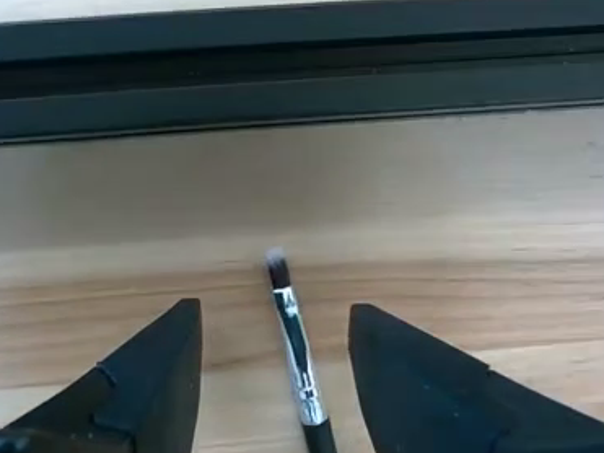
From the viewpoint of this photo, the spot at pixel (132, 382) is 7 centimeters away.
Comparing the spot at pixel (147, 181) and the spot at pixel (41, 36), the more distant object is the spot at pixel (147, 181).
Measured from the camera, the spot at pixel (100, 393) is 6 centimeters away.
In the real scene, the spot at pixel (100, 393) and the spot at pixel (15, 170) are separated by 6 centimeters, point to point.
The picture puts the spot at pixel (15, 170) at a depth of 10 centimeters.
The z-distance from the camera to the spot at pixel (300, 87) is 9 centimeters.
